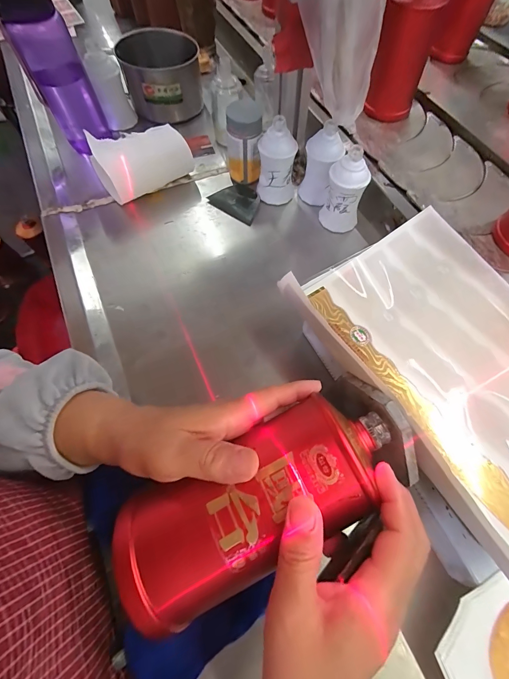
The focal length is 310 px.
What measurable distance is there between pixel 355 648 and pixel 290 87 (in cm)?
56.5

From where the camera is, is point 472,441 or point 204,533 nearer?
point 204,533

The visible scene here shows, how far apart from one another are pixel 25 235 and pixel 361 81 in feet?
3.527

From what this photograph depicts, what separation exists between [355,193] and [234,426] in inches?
13.55

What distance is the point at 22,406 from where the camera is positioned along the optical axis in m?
0.250

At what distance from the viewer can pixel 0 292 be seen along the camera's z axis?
3.691ft

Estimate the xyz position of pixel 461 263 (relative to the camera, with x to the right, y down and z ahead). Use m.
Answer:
(0.260, -0.096, 0.362)

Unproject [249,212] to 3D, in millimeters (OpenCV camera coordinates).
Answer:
(-4, -200, 474)

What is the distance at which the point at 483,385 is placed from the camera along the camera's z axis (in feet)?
1.025

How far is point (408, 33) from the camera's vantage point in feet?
1.364

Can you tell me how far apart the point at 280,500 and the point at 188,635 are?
13.6cm

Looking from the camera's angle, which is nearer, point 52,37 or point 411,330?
point 411,330

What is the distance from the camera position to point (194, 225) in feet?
1.534

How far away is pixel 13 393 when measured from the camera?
0.822 ft

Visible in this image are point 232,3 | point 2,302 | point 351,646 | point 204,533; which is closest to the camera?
point 351,646

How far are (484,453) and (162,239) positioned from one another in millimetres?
463

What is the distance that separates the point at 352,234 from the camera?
46.8cm

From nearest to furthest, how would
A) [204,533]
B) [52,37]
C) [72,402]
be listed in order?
[204,533]
[72,402]
[52,37]

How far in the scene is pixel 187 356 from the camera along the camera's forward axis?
390 millimetres

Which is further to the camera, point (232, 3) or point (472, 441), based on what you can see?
point (232, 3)

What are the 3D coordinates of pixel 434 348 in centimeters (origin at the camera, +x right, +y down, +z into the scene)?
(20.2, 0.8, 33.2)

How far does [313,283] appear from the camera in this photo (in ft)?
1.142

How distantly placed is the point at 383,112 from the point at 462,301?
1.314 ft
